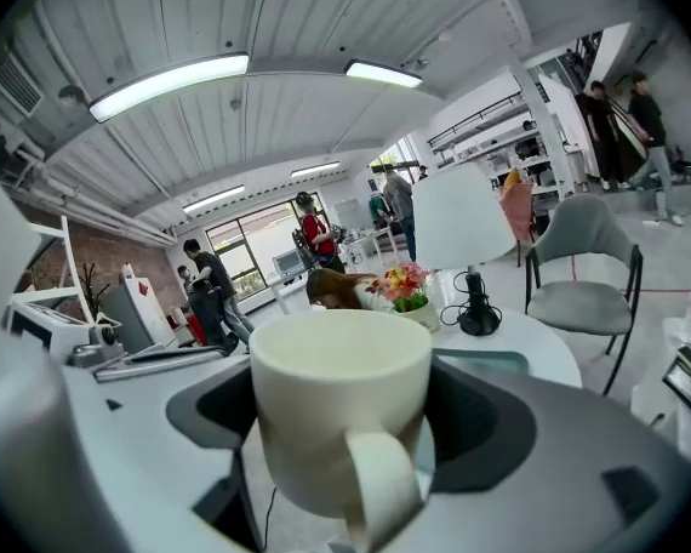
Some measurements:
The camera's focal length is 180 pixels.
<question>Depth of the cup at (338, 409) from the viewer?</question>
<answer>2.5 inches</answer>
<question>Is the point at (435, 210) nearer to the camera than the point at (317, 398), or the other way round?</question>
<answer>the point at (317, 398)</answer>
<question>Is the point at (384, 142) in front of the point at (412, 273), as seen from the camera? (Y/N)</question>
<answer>N</answer>
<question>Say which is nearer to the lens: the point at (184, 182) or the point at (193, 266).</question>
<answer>the point at (184, 182)</answer>
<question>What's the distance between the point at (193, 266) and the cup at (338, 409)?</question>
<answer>211.8 inches</answer>
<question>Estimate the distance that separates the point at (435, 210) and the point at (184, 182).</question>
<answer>147.5 inches</answer>
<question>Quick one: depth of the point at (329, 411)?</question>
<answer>2.5 inches</answer>
